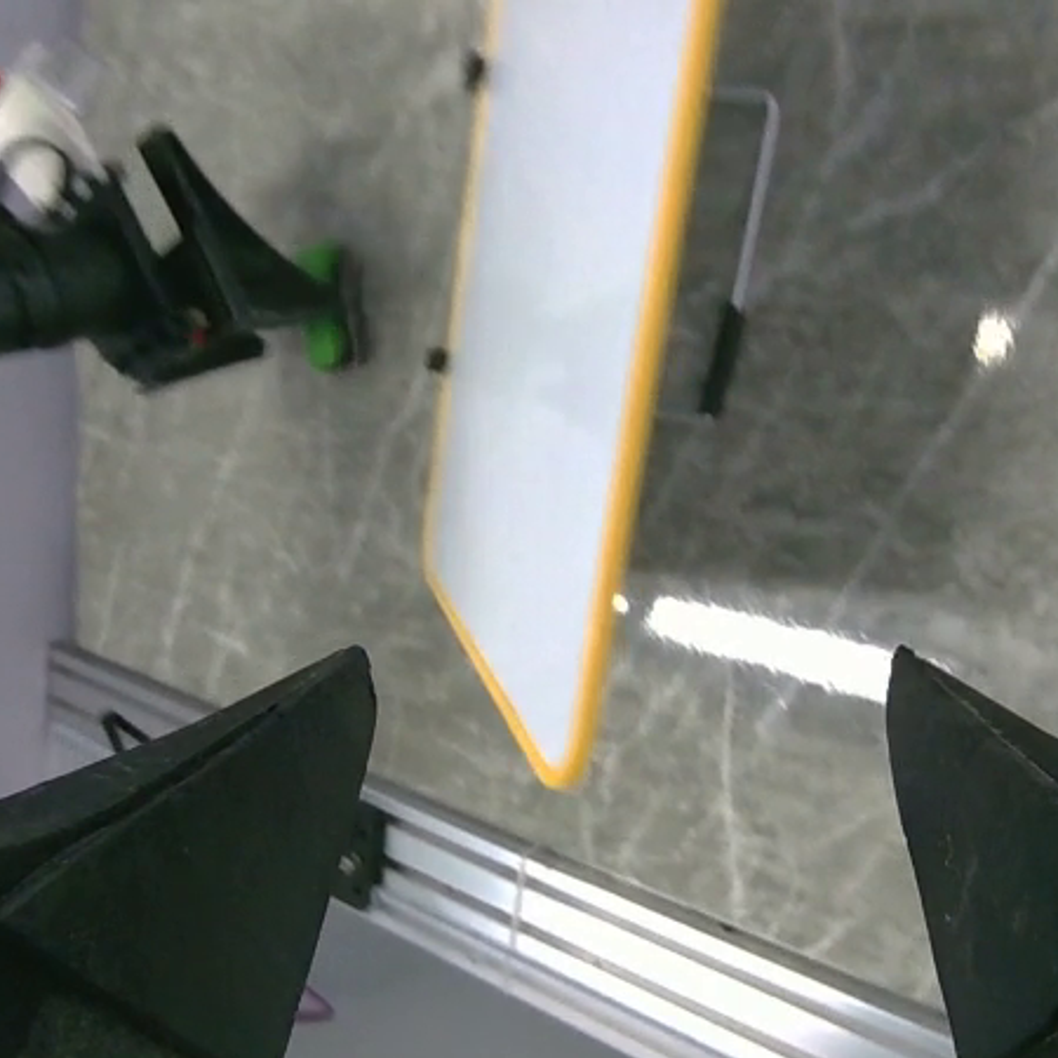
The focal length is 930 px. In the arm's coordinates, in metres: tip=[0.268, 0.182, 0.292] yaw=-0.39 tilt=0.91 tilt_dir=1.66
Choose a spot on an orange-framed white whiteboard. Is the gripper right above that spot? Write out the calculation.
Orange-framed white whiteboard: at (570, 353)
Where the gripper would land: (994, 548)
Error right in the picture ≈ -0.102 m
Error up in the picture ≈ 0.071 m
Picture right, in the arm's axes = (cos(yaw), sin(yaw)) = (cos(-0.39), sin(-0.39)) = (0.925, -0.380)
Picture up, in the arm's axes = (-sin(yaw), cos(yaw)) = (0.380, 0.925)
Move = error right * picture right + error up * picture up = -0.102 * (0.925, -0.380) + 0.071 * (0.380, 0.925) = (-0.067, 0.104) m
Target = tip + move = (0.268, 0.182) + (-0.067, 0.104) = (0.201, 0.286) m
Length of the move = sqrt((-0.067)^2 + 0.104^2) = 0.124 m
Lined up (within 0.02 m)? 0.124 >= 0.02, so no
